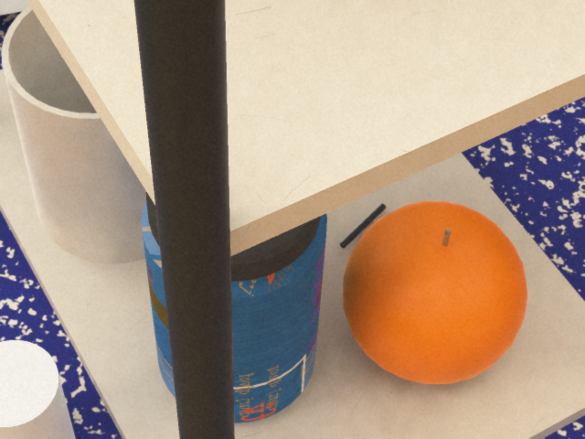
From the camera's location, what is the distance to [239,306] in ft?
1.52

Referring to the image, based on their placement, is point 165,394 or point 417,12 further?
point 165,394

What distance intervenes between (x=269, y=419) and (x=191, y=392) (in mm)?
225

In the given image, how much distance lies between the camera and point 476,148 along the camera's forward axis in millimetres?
661

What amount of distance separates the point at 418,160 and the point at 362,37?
0.04 meters

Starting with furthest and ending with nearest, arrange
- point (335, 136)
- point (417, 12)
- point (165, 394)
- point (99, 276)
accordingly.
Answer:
point (99, 276) > point (165, 394) > point (417, 12) > point (335, 136)

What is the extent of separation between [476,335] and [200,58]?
12.32 inches

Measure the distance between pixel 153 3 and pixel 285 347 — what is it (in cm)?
30.2

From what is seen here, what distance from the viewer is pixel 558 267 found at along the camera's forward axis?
0.62m

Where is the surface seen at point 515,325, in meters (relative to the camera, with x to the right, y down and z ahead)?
(0.096, 0.046, 0.526)

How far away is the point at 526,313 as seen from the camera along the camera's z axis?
0.59 metres

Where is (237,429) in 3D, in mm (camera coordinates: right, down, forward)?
(-25, 94, 547)

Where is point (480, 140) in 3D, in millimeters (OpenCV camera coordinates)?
(49, -21, 321)

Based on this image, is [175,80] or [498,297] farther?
[498,297]

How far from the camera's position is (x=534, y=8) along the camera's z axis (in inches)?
13.29

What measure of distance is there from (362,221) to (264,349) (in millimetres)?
141

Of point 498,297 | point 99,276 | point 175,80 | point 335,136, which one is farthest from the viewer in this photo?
point 99,276

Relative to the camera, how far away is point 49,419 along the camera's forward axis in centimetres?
48.8

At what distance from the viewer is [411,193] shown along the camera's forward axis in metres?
0.63

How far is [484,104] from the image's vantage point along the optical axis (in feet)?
1.04

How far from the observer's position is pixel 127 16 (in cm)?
33.1

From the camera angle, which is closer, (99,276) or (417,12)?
(417,12)

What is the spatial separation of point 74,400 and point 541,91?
0.32 meters
